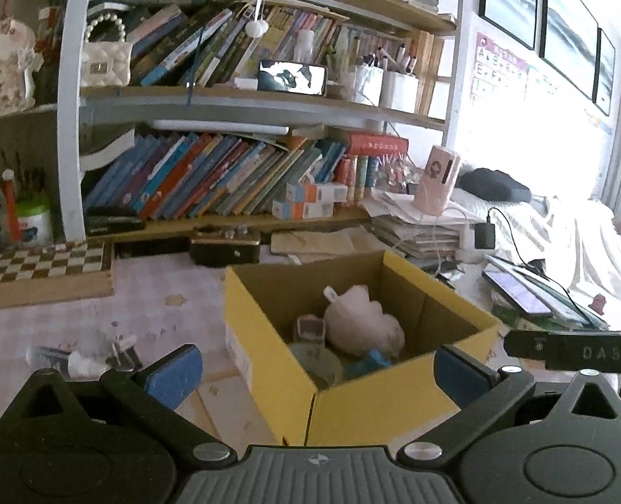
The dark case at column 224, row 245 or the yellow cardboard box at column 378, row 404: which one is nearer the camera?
the yellow cardboard box
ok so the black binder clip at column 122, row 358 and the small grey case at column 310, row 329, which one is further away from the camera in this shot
the small grey case
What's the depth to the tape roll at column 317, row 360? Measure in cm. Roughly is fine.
41 cm
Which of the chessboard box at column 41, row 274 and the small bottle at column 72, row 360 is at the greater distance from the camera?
the chessboard box
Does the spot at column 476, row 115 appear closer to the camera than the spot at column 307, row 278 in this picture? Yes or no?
no
